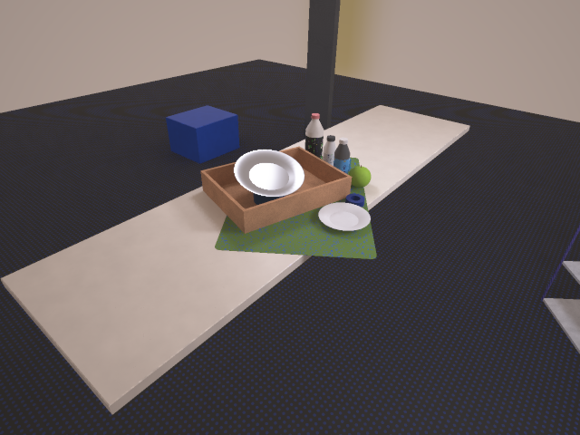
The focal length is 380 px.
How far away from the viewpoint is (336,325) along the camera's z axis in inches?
72.44

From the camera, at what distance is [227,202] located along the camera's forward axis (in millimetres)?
1155

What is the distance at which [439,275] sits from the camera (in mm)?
2160

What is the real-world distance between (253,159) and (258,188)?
141 millimetres

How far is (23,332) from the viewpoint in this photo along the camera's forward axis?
1773 mm

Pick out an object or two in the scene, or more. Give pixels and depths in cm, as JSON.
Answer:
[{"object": "bottle", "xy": [342, 156], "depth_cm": 130.6}, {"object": "plate", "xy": [269, 173], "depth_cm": 126.4}]

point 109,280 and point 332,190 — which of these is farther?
point 332,190

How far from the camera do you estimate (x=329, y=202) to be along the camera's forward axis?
1254mm

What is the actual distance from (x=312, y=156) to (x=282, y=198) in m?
0.330

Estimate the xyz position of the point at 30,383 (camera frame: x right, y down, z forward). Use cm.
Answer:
(-105.2, 67.4, 155.7)

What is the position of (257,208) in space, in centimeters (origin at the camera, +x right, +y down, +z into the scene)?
(-9.1, -2.4, 109.2)

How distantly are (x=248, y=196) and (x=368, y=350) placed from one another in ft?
3.079

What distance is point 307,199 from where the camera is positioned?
119.0 centimetres

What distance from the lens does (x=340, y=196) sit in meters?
1.270

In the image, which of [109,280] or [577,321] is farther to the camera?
[577,321]

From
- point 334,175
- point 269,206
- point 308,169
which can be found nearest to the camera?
point 269,206

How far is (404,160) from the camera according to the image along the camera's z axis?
1552 millimetres

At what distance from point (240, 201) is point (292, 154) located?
0.321 m
